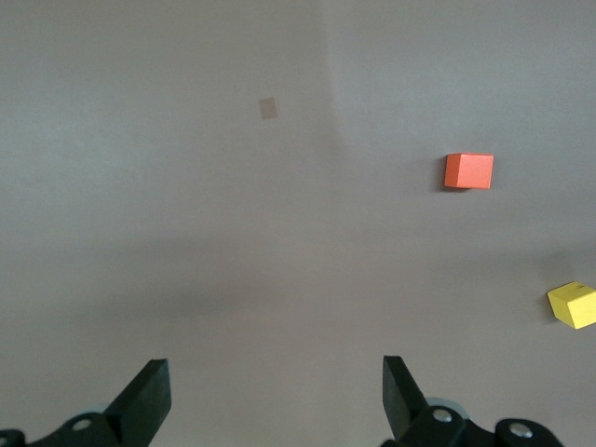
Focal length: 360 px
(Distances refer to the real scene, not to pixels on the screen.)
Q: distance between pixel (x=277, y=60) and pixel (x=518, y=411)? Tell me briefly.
distance from pixel (x=277, y=60) to pixel (x=518, y=411) is roughly 71.3cm

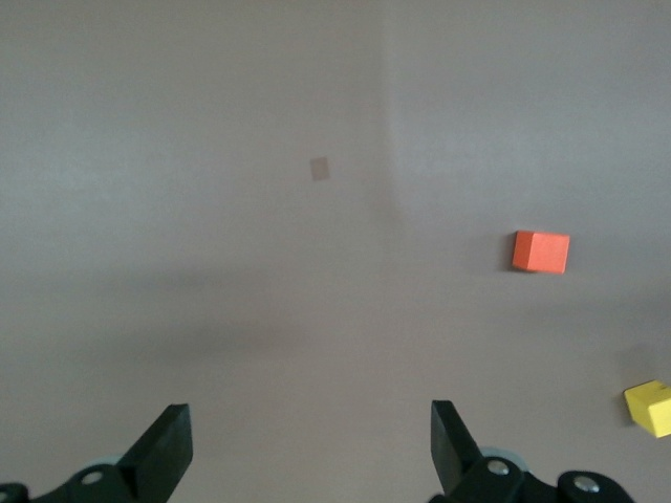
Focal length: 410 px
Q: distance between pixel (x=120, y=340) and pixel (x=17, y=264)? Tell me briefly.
distance from pixel (x=120, y=340) to pixel (x=17, y=264) is roughly 17.7cm

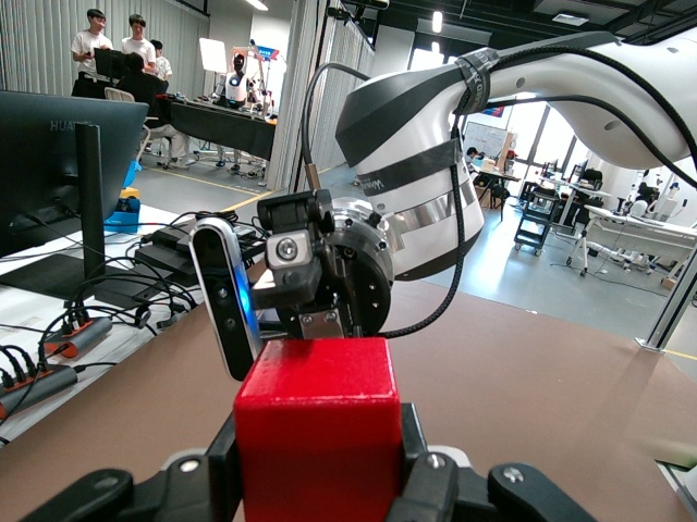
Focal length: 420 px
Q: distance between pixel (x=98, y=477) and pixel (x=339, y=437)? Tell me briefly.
distance from pixel (x=98, y=477) to pixel (x=339, y=437) is roughly 6.5cm

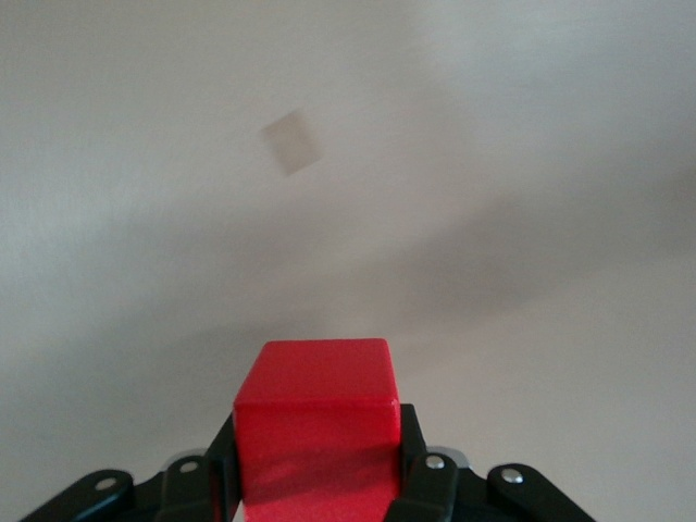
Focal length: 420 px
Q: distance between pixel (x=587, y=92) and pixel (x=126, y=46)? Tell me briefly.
distance from pixel (x=587, y=92) to pixel (x=126, y=46) is roughly 25.5cm

